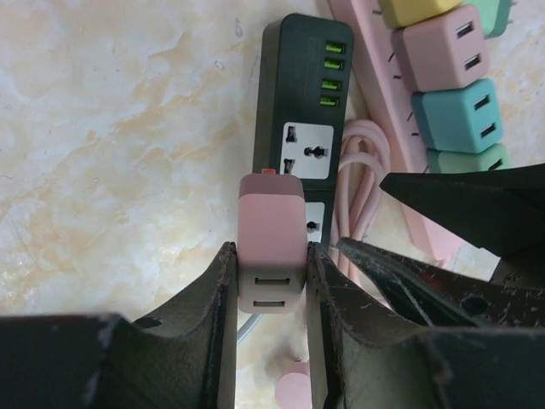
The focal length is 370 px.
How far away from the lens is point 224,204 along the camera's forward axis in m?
0.251

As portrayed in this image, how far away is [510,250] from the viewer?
194mm

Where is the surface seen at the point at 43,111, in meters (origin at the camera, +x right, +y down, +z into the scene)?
(-0.126, -0.052, 0.202)

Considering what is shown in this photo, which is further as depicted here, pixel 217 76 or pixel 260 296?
pixel 217 76

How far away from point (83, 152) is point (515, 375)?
23.0 centimetres

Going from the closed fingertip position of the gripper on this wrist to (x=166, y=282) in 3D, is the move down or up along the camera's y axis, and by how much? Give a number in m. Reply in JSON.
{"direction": "down", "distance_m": 0.034}

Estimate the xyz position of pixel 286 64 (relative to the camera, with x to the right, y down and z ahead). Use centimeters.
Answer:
(0.8, -8.1, 21.1)

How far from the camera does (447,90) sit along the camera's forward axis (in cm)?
21.7

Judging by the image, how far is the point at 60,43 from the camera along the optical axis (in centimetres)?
19.8

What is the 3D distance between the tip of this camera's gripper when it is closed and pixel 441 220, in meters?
0.112

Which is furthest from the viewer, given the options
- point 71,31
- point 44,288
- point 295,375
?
point 295,375

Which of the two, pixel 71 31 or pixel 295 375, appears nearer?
pixel 71 31

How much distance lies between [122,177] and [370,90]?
172 millimetres

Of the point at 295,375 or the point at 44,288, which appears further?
the point at 295,375

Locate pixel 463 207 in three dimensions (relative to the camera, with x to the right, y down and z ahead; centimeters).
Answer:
(10.0, 0.2, 19.0)

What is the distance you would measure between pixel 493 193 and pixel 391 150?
0.333 feet

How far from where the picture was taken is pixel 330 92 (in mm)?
225

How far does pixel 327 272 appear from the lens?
108 millimetres

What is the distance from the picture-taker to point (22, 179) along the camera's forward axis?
207mm

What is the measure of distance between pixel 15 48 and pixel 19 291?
0.139 meters

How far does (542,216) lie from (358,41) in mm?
146

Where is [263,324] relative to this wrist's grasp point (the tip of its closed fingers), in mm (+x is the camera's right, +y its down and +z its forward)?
(-8, 73, 135)

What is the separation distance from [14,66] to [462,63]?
0.241 metres

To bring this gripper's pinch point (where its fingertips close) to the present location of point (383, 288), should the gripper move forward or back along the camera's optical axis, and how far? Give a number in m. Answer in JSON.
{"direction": "forward", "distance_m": 0.046}

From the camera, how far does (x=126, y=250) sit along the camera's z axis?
0.236 meters

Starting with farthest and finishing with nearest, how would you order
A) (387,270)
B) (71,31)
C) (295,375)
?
1. (295,375)
2. (71,31)
3. (387,270)

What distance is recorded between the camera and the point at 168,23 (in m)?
0.213
